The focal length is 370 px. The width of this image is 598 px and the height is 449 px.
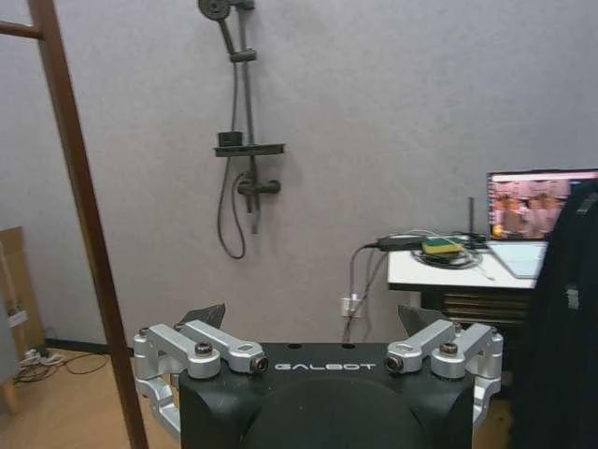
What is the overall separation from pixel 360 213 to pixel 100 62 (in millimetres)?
1369

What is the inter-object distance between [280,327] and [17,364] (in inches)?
45.94

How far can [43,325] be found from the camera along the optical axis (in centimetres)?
221.3

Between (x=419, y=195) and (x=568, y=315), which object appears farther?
(x=419, y=195)

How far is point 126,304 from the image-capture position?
1981 millimetres

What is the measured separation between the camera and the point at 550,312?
2.055 ft

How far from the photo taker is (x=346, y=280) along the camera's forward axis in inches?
64.48

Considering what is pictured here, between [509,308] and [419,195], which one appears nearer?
[509,308]

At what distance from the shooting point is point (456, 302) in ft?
3.511

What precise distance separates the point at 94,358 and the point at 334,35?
2101 mm

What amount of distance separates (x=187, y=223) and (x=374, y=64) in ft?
3.556

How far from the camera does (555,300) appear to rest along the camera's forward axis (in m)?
0.614

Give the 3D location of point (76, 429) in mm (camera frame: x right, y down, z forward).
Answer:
(-949, 876, 1575)

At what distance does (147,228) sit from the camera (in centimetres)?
183.4

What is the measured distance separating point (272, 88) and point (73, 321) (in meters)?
1.769

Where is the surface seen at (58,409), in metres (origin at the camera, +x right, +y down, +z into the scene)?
(-1.108, 0.850, 1.701)

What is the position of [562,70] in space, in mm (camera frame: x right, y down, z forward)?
(916, -538, 1249)

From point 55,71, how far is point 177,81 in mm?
879

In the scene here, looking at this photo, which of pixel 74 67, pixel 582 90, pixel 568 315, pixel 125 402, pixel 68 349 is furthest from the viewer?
pixel 68 349

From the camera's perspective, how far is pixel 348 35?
138.4 centimetres

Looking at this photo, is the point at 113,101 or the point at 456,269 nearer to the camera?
the point at 456,269

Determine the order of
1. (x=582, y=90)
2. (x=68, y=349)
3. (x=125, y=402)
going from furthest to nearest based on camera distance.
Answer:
(x=68, y=349), (x=582, y=90), (x=125, y=402)

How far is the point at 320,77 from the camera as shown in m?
1.449
